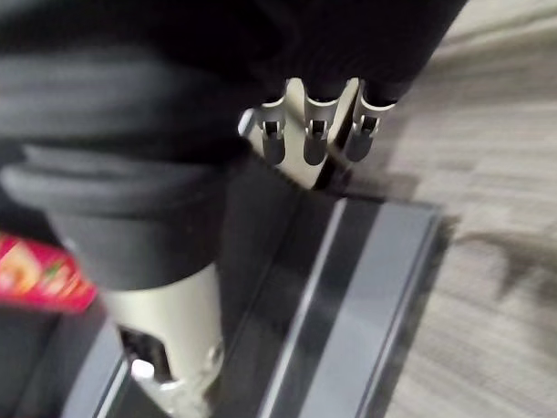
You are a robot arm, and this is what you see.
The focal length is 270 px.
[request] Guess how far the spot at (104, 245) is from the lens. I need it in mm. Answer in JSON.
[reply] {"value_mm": 77}
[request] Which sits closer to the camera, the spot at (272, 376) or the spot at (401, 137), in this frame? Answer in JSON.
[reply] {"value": "spot at (272, 376)"}
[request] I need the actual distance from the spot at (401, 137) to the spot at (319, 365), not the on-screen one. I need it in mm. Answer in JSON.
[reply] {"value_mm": 579}
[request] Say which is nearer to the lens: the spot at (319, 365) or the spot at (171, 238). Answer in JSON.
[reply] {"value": "spot at (171, 238)"}
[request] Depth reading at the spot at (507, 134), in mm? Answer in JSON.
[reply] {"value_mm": 571}
